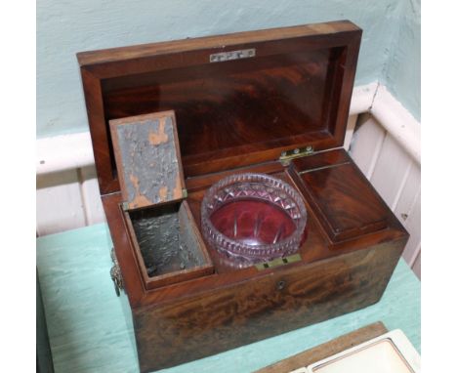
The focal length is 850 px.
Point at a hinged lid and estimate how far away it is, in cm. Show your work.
Position in the image: (228, 93)
Endpoints: (88, 108), (352, 81)
Size in pixels = sqrt((352 - 88)**2 + (108 - 81)**2) = 265 px
Real size ~ 28.6 cm
Distance from the camera = focal length * real size / size in pixels = 850 * 28.6 / 265 = 91.7 cm
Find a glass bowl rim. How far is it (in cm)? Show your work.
Position in the image: (257, 180)
Endpoints: (202, 200), (307, 219)
Size in pixels = sqrt((307 - 202)**2 + (219 - 200)**2) = 107 px
Real size ~ 11.6 cm
Distance from the camera = focal length * real size / size in pixels = 850 * 11.6 / 107 = 92.1 cm
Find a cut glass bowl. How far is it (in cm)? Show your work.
Position in the image: (253, 218)
Endpoints: (201, 212), (305, 225)
Size in pixels = sqrt((305 - 201)**2 + (225 - 212)**2) = 105 px
Real size ~ 11.5 cm
Distance from the camera = focal length * real size / size in pixels = 850 * 11.5 / 105 = 93.1 cm
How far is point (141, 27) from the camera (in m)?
0.926
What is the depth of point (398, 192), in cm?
112.3
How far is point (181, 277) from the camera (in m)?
0.826
